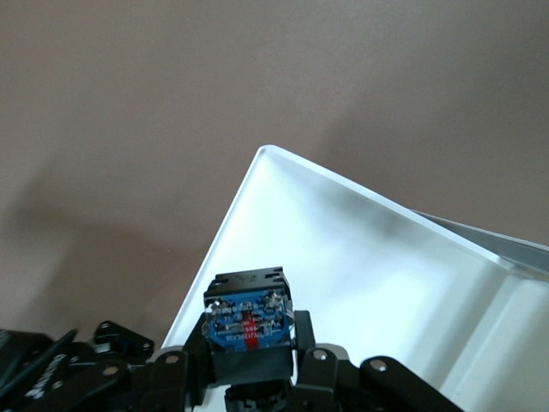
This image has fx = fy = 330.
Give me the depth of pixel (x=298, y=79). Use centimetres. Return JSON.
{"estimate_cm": 38.8}
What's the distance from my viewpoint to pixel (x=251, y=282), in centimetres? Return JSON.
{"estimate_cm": 14.4}
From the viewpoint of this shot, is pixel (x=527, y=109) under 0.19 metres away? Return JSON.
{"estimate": false}
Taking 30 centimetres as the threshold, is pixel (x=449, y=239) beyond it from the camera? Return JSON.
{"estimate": false}
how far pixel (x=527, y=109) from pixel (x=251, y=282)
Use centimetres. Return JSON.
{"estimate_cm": 41.7}
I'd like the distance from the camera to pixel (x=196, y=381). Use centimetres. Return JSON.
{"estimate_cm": 12.3}
